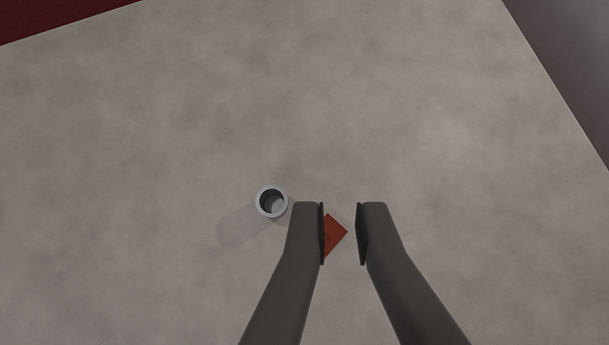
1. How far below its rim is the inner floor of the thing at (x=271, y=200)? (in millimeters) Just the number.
44
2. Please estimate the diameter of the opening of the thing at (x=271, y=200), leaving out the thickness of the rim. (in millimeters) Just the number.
32
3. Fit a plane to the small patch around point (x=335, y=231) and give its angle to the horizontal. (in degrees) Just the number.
0
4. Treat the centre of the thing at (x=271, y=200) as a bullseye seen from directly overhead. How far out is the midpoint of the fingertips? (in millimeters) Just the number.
72
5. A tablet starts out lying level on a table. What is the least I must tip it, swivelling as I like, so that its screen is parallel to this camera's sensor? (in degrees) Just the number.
13
